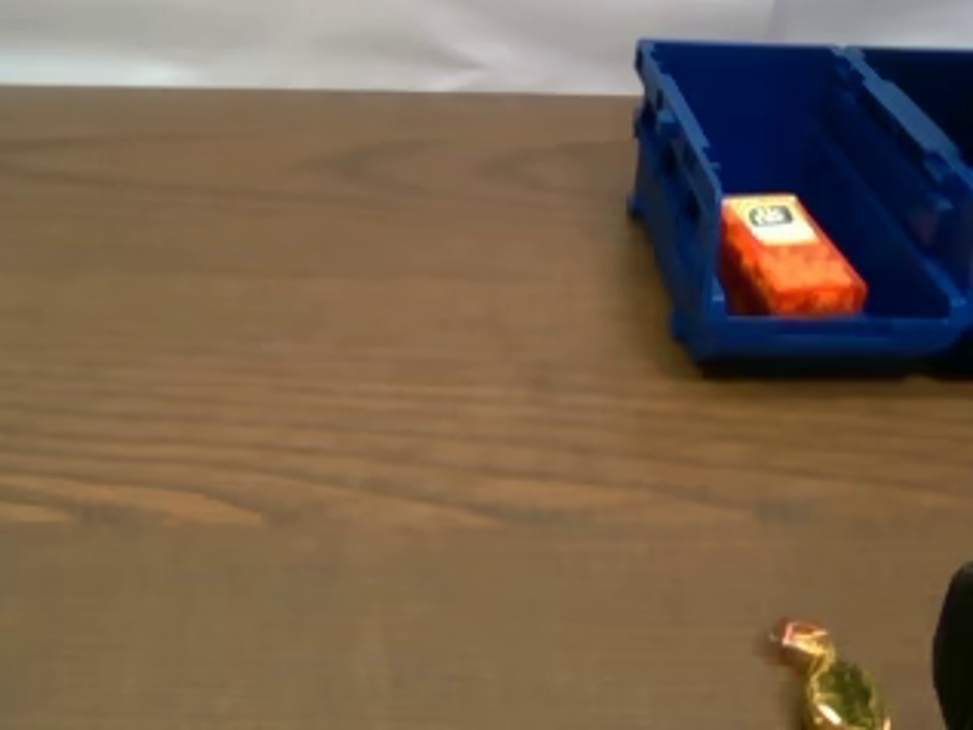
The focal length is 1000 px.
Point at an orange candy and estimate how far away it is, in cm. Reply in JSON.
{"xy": [787, 271], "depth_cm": 37.1}
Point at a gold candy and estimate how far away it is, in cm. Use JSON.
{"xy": [848, 725], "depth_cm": 25.5}
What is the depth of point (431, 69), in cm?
59.3
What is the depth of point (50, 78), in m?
0.60
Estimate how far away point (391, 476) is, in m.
0.34
